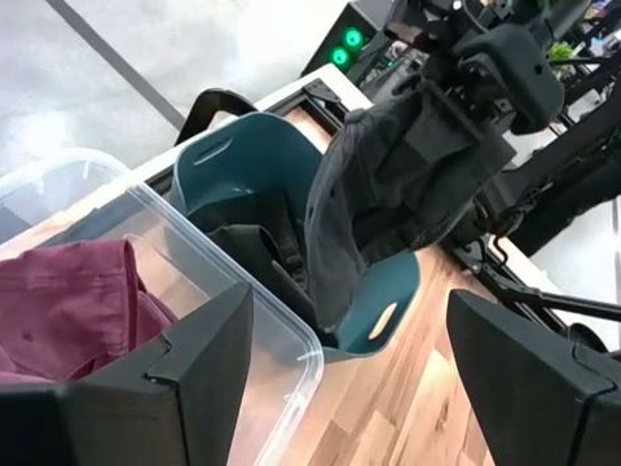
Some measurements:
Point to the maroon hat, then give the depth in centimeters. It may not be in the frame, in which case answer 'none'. (42,311), 33 centimeters
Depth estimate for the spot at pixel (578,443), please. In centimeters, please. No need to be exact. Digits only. 6
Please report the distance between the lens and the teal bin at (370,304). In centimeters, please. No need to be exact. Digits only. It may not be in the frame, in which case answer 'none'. 53
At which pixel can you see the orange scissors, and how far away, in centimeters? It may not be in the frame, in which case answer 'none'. none
